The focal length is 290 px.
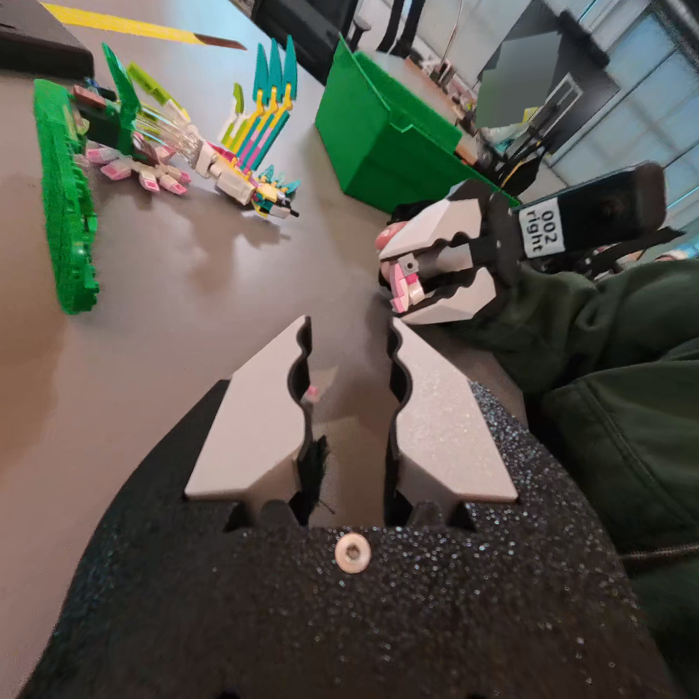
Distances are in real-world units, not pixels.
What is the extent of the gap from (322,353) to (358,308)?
7.2 centimetres

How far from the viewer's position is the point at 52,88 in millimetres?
158

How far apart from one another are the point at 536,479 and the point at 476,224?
18.0 centimetres

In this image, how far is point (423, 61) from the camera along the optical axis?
2.454m

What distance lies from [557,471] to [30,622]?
0.529 ft

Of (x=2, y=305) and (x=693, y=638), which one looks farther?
(x=693, y=638)

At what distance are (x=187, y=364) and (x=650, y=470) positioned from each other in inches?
12.64

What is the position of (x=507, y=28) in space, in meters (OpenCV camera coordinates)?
(2.292, -4.661, 4.259)

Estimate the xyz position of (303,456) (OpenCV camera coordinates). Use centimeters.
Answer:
(-1.1, 2.6, 7.1)

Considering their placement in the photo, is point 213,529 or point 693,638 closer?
point 213,529

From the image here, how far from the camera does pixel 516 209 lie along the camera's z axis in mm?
239

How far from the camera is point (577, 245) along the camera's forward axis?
21.1 cm

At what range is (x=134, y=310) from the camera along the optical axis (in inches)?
6.35

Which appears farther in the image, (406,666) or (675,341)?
(675,341)

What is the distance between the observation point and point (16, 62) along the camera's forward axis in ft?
0.649

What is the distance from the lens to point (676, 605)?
0.569 feet

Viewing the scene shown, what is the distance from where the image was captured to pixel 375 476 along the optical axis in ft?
0.613

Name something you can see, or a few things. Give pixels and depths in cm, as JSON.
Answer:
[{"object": "green bin", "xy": [378, 132], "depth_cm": 31.8}, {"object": "pink flower", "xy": [139, 170], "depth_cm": 20.5}, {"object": "green baseplate", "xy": [68, 197], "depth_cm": 10.7}]
